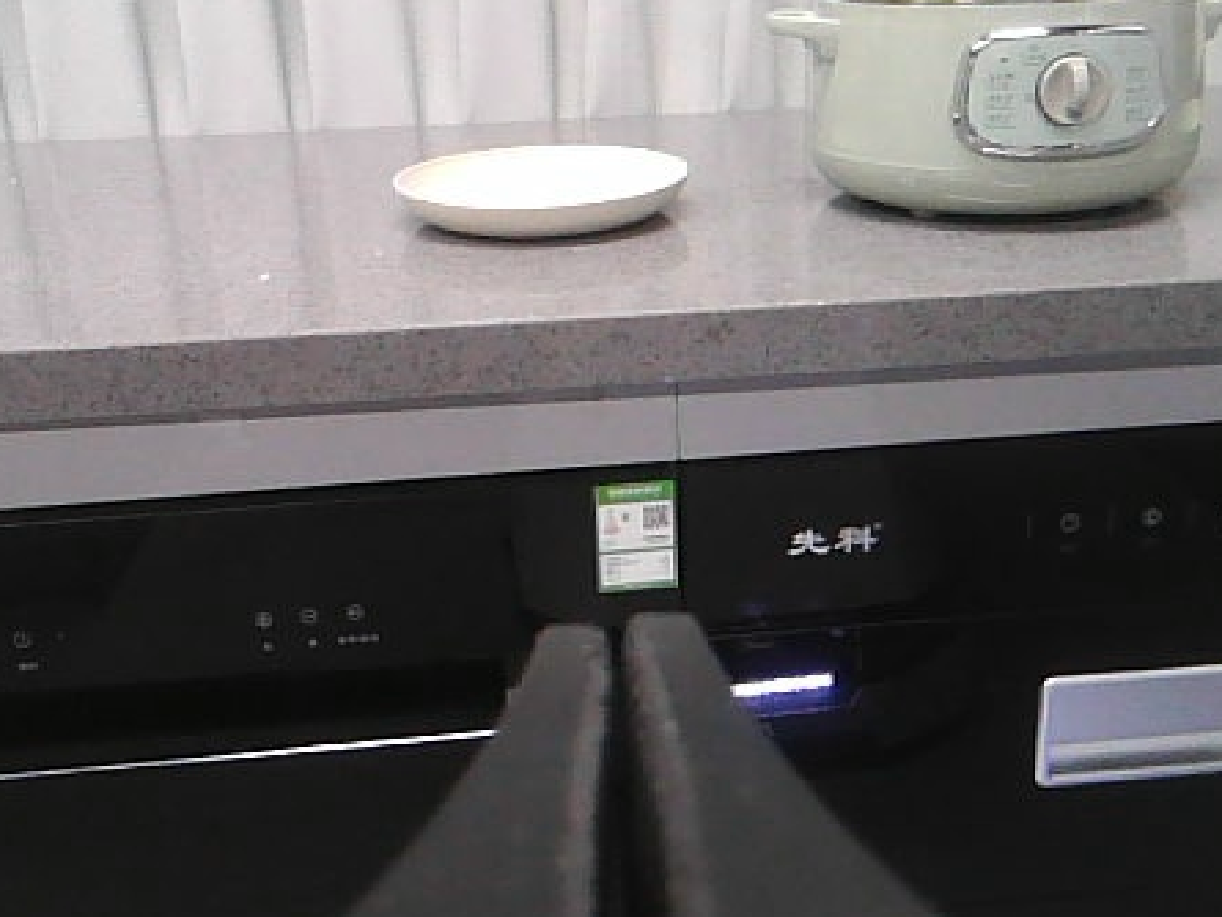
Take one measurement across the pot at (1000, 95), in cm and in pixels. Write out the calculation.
True span ≈ 23.4 cm
Endpoints: (812, 105), (1202, 86)
Span in the image = sqrt((1202 - 812)^2 + (105 - 86)^2) = 390 px
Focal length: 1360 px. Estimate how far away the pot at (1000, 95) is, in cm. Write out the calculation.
Distance from the camera = focal length * true span / span in the image = 1360 * 23.4 / 390 = 81.6 cm
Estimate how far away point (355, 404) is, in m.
0.71
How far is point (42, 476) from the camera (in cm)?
71.0
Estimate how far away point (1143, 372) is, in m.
0.75
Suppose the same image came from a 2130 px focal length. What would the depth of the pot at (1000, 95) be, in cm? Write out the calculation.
Distance from the camera = focal length * true span / span in the image = 2130 * 23.4 / 390 = 127.8 cm
